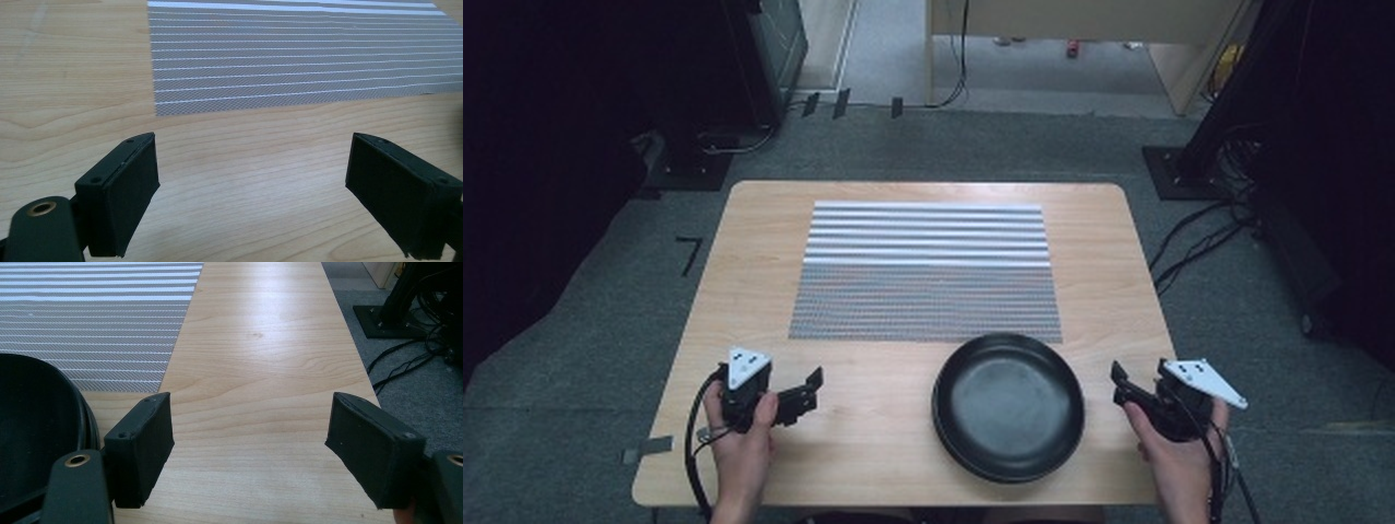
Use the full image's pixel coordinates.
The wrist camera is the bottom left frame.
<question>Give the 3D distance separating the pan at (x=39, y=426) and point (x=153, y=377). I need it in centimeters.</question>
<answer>9.0 centimeters</answer>
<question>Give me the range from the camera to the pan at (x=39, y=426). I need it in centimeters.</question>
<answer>16.7 centimeters</answer>
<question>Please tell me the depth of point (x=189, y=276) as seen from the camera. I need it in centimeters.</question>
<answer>34.3 centimeters</answer>
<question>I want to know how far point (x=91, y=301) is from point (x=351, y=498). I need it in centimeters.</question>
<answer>35.8 centimeters</answer>
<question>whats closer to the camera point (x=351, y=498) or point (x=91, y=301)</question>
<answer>point (x=351, y=498)</answer>
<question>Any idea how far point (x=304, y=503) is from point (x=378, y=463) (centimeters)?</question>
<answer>8.8 centimeters</answer>
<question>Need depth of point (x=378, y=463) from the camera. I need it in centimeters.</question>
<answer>7.1 centimeters</answer>
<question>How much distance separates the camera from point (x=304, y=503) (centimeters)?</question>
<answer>14.5 centimeters</answer>
